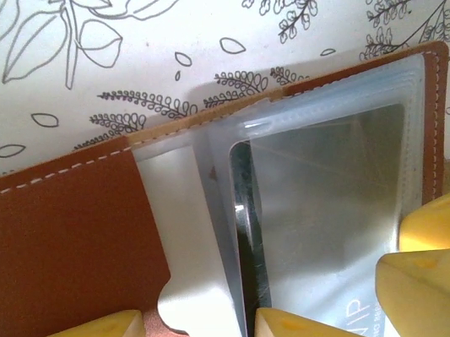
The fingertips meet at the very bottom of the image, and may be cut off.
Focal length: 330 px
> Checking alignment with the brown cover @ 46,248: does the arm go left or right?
left
